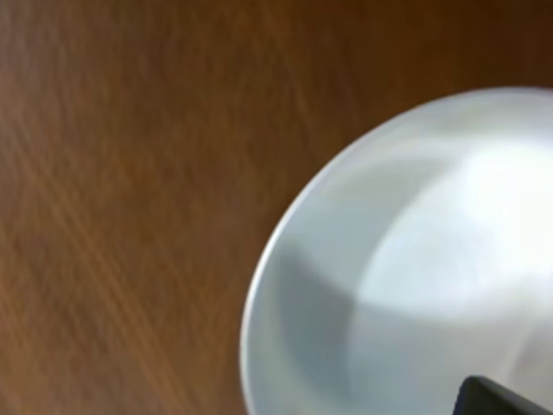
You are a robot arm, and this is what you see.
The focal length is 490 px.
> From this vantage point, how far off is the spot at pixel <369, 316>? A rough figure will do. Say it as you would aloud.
Seventeen centimetres
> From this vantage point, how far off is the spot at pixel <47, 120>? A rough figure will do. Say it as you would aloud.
Fifteen centimetres
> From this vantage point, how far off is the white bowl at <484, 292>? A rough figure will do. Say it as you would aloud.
Seventeen centimetres
